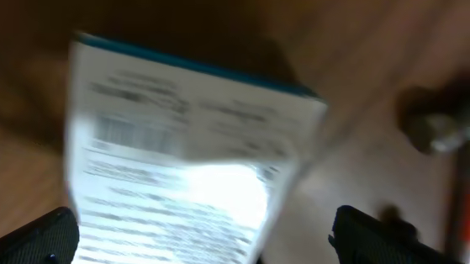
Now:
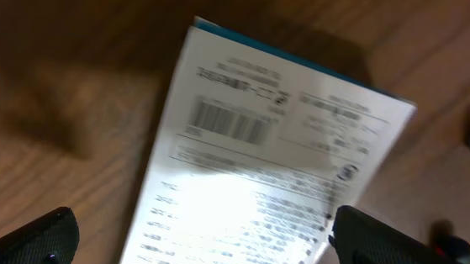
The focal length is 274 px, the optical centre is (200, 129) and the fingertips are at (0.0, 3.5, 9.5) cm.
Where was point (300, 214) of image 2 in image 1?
[229, 218]
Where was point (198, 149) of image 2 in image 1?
[110, 162]
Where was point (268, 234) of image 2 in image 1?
[200, 237]
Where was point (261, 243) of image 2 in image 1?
[194, 246]
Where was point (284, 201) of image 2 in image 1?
[209, 206]
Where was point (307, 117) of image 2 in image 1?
[213, 123]
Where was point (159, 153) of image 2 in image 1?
[73, 168]
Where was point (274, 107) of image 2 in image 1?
[177, 116]
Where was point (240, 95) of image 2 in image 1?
[140, 107]
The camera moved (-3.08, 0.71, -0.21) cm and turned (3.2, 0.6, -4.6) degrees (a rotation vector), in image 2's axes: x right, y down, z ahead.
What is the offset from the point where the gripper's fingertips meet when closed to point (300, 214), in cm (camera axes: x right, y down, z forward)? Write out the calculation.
In image 1: (229, 218)
Lens distortion: small
With the camera's turn undone = (229, 218) rotated by (-3.2, -0.6, 4.6) degrees = (219, 237)
Disparity in x = 219 − 300 = -81 px
Pixels from centre = 219 − 200 = 19 px
Depth = (focal length × move right − pixels from centre × move ahead) / disparity = (274 × (-3.08) − 19 × (-0.21)) / (-81) = (-843.92 − (-3.99)) / (-81) = -839.93 / (-81) = 10.4 cm
Right of the camera = (x − centre x) × depth / focal length = (300 − 200) × 10.4 / 274 = 3.8 cm
Down from the camera = (y − centre y) × depth / focal length = (214 − 129) × 10.4 / 274 = 3.2 cm
Offset = (right, down, depth) − fingertips = (3.8, 3.2, 10.4) − (0.0, 3.5, 9.5) = (3.8, -0.3, 0.9) cm
Would closing now pinch that exact spot? maybe
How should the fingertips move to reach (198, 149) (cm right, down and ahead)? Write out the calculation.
In image 1: (110, 162)
Lens distortion: small
With the camera's turn undone = (110, 162) rotated by (-3.2, -0.6, 4.6) degrees = (103, 170)
Disparity in x = 103 − 198 = -95 px
Pixels from centre = 103 − 200 = -97 px
Depth = (focal length × move right − pixels from centre × move ahead) / disparity = (274 × (-3.08) − (-97) × (-0.21)) / (-95) = (-843.92 − 20.37) / (-95) = -864.29 / (-95) = 9.1 cm
Right of the camera = (x − centre x) × depth / focal length = (198 − 200) × 9.1 / 274 = -0.1 cm
Down from the camera = (y − centre y) × depth / focal length = (149 − 129) × 9.1 / 274 = 0.7 cm
Offset = (right, down, depth) − fingertips = (-0.1, 0.7, 9.1) − (0.0, 3.5, 9.5) = (-0.1, -2.8, -0.4) cm
Would closing now pinch that exact spot? no
